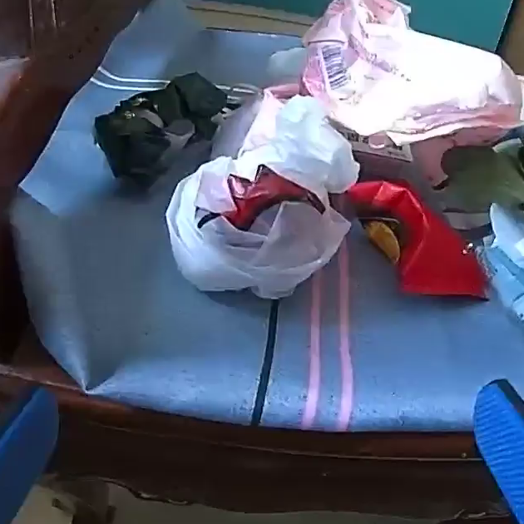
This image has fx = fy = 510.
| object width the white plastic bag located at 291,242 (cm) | 6.9 |
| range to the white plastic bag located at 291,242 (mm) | 217 |
